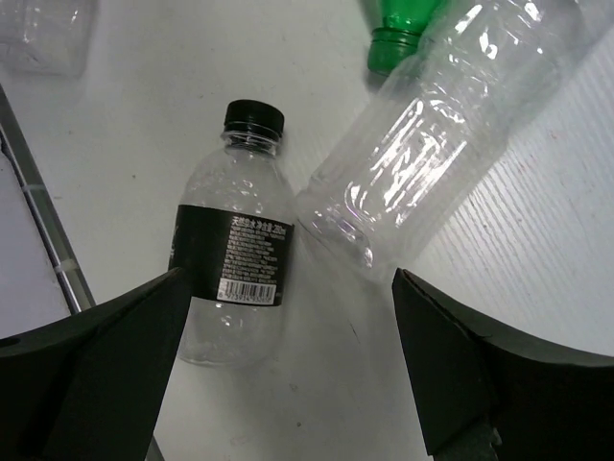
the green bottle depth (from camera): 19 cm
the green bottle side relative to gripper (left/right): Right
